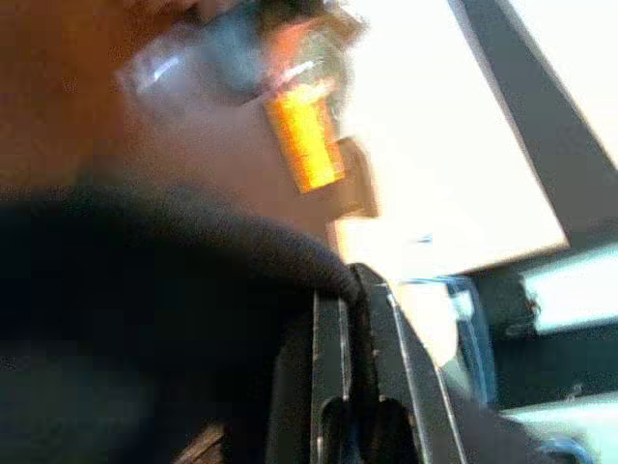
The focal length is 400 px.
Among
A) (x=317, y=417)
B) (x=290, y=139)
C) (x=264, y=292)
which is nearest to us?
(x=317, y=417)

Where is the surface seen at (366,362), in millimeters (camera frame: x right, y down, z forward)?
(9, 22, 65)

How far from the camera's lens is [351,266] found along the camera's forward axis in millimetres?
81

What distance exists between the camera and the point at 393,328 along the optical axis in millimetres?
70

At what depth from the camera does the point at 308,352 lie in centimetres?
6.5

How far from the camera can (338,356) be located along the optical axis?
0.063 meters

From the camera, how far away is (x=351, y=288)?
0.075 metres

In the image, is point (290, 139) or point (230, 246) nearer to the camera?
point (230, 246)

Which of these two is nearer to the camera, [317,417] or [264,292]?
[317,417]

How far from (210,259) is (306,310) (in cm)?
2.0

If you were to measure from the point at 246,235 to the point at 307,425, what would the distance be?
0.110 feet

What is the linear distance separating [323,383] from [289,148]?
0.544 m

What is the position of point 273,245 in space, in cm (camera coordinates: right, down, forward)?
(-0.7, 0.3, 7.3)

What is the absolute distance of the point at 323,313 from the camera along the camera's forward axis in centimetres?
7.0

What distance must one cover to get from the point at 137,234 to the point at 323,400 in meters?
0.043

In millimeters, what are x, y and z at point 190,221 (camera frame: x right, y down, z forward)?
(-21, -1, 70)

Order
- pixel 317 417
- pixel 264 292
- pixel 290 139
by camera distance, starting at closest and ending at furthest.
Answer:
pixel 317 417 < pixel 264 292 < pixel 290 139

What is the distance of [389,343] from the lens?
6.7 cm

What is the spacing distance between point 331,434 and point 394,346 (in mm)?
18

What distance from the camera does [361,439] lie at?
0.063m

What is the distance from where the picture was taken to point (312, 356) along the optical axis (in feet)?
0.207

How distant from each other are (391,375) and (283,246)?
0.029 metres
